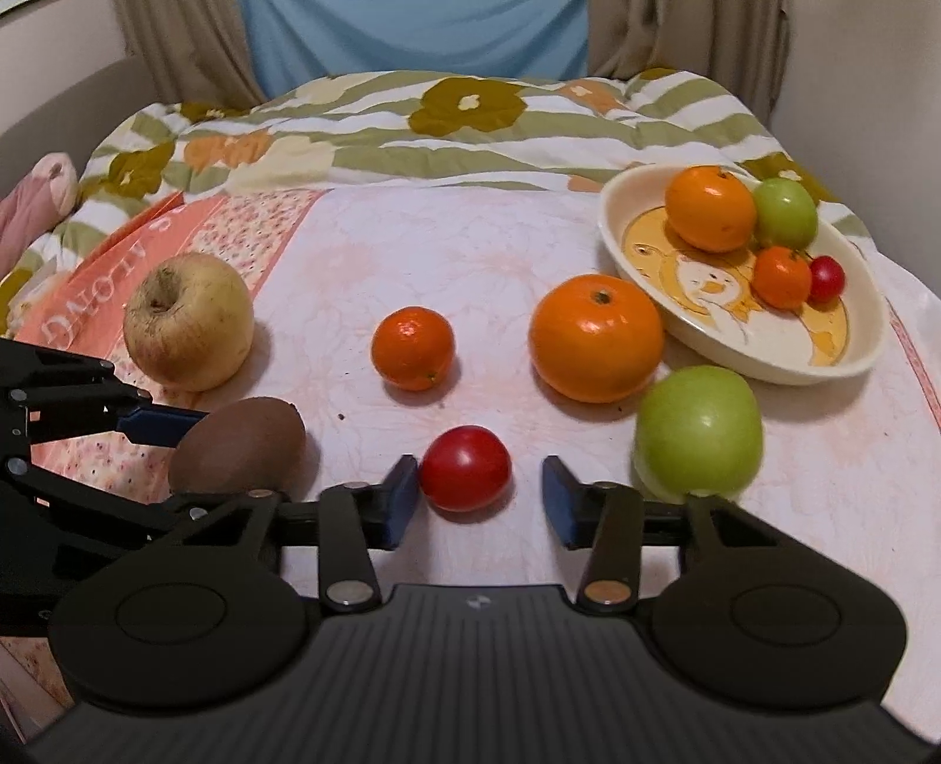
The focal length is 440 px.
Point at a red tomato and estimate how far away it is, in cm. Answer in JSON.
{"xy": [465, 468], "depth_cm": 14.9}
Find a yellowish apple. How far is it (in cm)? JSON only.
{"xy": [187, 317], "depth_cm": 16.6}
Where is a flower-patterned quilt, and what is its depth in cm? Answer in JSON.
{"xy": [380, 128], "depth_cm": 82.3}
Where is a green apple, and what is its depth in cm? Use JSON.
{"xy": [697, 439], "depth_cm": 13.1}
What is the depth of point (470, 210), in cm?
29.4
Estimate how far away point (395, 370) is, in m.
0.18
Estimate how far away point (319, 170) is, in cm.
71.7
